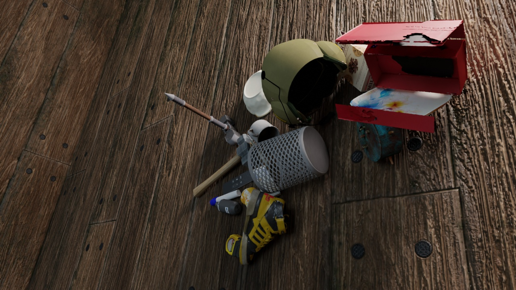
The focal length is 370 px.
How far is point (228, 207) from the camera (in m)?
1.222
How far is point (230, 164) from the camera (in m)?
1.315
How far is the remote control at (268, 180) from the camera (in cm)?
117.1
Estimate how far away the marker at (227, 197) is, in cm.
128.8
